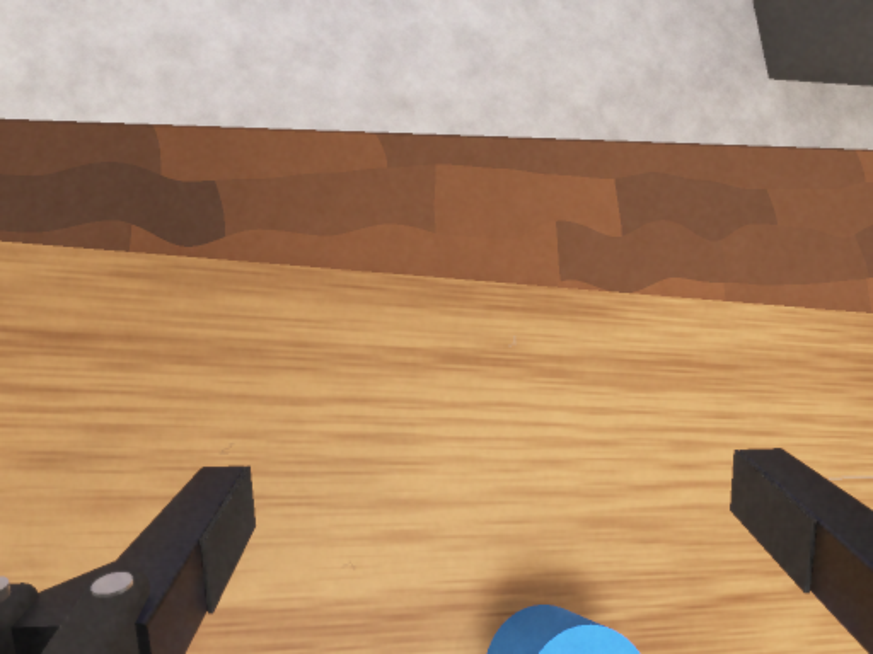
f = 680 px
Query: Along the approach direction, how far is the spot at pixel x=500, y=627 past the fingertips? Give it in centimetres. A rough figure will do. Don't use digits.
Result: eight centimetres
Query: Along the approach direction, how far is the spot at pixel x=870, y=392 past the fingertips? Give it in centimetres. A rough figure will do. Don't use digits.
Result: fifteen centimetres
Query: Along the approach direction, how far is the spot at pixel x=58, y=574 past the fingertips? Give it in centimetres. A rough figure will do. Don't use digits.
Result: six centimetres
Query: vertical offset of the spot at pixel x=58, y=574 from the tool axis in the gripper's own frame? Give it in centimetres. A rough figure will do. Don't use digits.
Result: five centimetres down
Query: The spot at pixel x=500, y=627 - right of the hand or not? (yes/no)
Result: yes
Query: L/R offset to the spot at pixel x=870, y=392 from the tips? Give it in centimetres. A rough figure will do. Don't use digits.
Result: seventeen centimetres right
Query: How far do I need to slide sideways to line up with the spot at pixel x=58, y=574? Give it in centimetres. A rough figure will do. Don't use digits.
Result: twelve centimetres left
